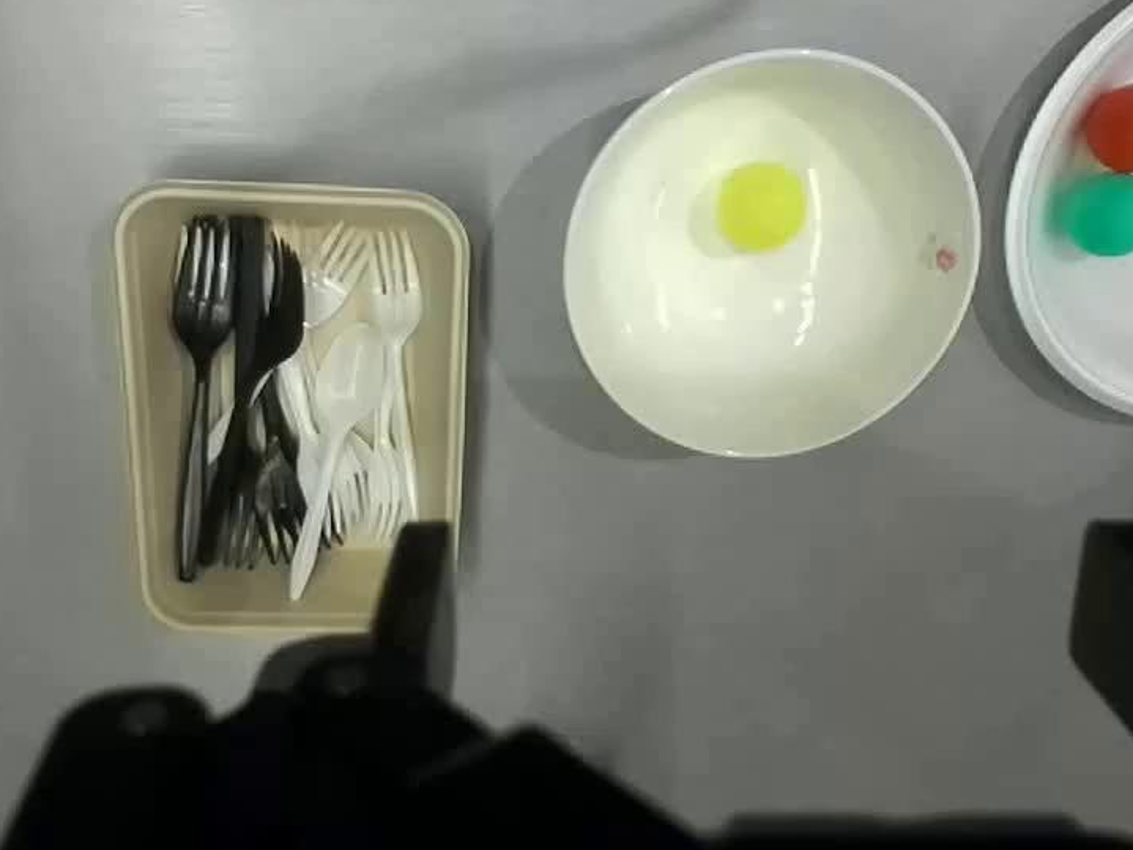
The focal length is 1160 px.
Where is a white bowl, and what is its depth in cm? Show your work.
Pixel: (878, 346)
Opposite edges: (772, 51), (772, 456)
Apparent size = 456 − 51 = 405 px
Actual size ≈ 17.8 cm
Depth = focal length × actual size / apparent size = 1160 × 17.8 / 405 = 51.0 cm
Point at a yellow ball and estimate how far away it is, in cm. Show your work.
Pixel: (763, 207)
Opposite edges: (714, 206), (807, 206)
Apparent size = 807 − 714 = 93 px
Actual size ≈ 4.2 cm
Depth = focal length × actual size / apparent size = 1160 × 4.2 / 93 = 52.4 cm
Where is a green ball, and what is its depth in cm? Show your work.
Pixel: (1110, 216)
Opposite edges: (1106, 175), (1106, 256)
Apparent size = 256 − 175 = 81 px
Actual size ≈ 3.7 cm
Depth = focal length × actual size / apparent size = 1160 × 3.7 / 81 = 53.0 cm
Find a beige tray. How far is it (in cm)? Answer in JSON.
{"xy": [148, 470], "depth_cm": 54.2}
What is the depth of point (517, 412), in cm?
59.0
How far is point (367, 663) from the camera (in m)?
0.118
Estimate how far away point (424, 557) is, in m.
0.143
